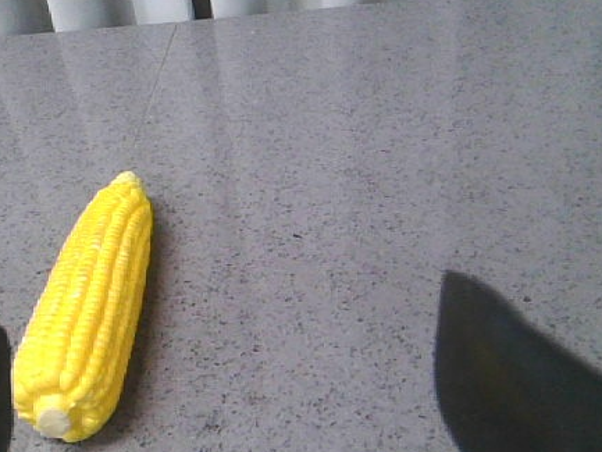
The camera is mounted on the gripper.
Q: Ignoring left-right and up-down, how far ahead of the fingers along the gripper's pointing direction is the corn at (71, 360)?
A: 0.144m.
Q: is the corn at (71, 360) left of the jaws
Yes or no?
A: Yes.
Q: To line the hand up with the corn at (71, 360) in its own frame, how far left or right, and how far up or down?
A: Left: 0.064m and down: 0.108m.
